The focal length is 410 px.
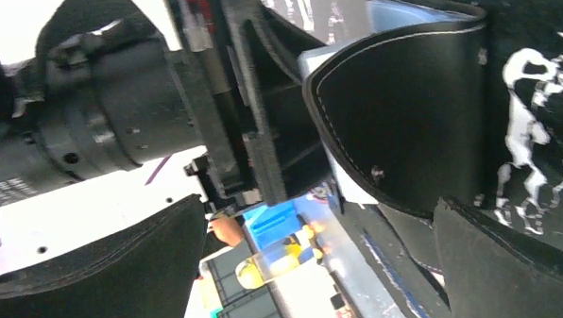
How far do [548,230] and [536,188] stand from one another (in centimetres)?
1.9

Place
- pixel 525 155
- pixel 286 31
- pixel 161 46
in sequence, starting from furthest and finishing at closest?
pixel 286 31 > pixel 161 46 > pixel 525 155

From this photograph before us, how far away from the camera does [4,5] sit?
22.75 inches

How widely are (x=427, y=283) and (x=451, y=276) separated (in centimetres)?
23.1

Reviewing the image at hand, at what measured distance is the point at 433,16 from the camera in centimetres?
15.2

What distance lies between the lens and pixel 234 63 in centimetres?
15.8

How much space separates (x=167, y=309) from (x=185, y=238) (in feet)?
0.07

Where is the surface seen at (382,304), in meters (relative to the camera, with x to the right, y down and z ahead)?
(0.129, 0.185, 0.515)

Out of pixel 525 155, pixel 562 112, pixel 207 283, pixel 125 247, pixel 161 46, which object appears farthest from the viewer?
pixel 207 283

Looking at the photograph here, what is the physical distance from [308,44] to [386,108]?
0.08 meters

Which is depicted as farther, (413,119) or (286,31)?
(286,31)

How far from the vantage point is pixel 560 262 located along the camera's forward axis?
0.08 meters

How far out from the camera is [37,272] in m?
0.08

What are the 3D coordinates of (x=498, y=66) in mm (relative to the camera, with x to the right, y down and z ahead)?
(79, -34, 140)

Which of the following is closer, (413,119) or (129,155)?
(413,119)

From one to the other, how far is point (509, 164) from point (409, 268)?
0.22 meters

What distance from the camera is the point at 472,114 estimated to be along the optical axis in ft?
0.51

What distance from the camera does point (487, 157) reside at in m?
0.17

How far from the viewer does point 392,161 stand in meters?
0.15

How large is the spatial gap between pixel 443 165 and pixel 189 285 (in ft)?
0.35

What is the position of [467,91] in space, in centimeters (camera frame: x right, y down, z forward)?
(7.1, -2.6, 14.9)

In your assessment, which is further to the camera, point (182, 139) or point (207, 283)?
point (207, 283)

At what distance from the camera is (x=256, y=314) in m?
2.49
